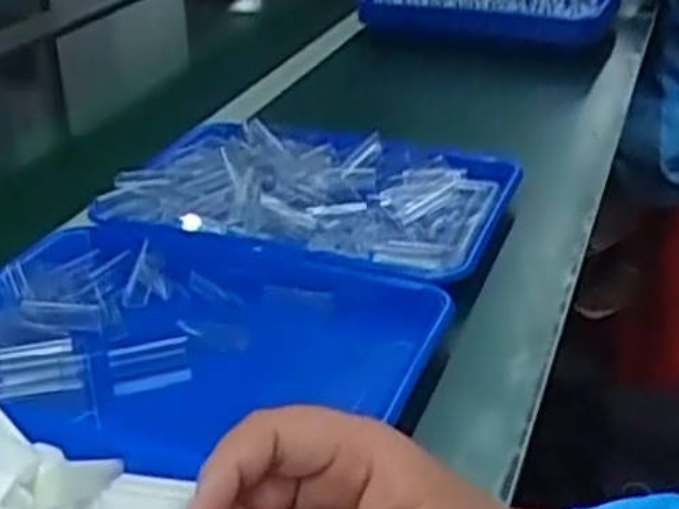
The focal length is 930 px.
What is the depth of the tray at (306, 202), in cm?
80.6
